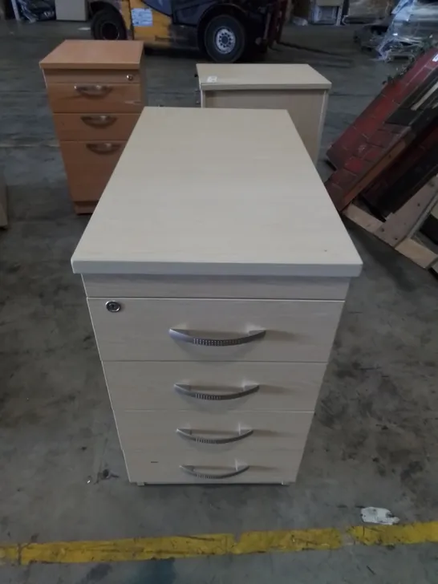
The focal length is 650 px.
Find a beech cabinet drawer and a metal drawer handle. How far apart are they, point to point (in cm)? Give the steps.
Beech cabinet drawer: at (213, 329), depth ≈ 118.1 cm
Metal drawer handle: at (215, 341), depth ≈ 116.9 cm
Offset across the image ≈ 2.1 cm
Depth offset = 118.1 - 116.9 = 1.2 cm
Straight-line distance = sqrt(offset across the image^2 + depth offset^2) = sqrt(2.1^2 + 1.2^2) = 2.4 cm
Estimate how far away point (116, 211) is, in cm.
120.5
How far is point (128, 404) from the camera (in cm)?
133.1
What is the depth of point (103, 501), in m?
1.55
